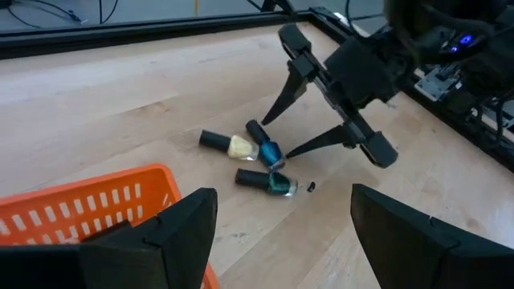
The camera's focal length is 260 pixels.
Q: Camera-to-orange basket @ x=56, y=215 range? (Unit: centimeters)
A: 15.7
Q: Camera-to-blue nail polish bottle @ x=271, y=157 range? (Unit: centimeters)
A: 28.0
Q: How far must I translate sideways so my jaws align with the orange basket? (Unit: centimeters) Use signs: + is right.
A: -13.4
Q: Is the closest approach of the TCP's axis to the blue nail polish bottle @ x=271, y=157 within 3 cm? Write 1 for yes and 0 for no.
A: 0
